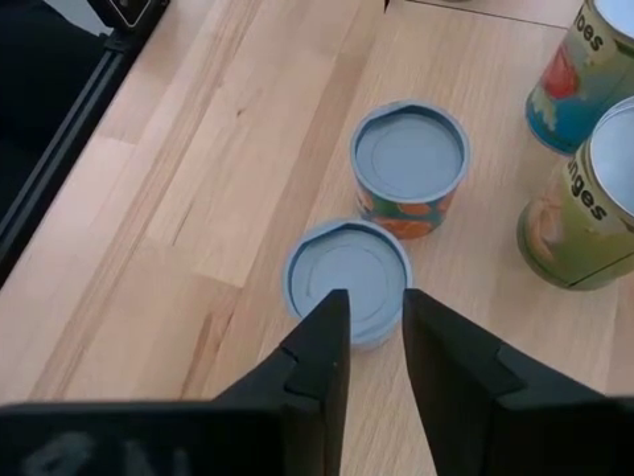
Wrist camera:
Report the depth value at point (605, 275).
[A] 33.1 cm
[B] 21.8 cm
B
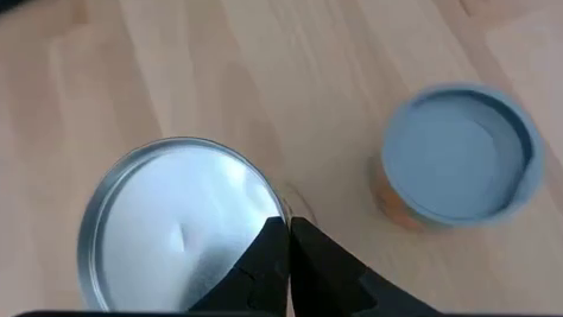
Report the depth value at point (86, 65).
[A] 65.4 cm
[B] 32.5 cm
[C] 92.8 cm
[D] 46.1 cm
B
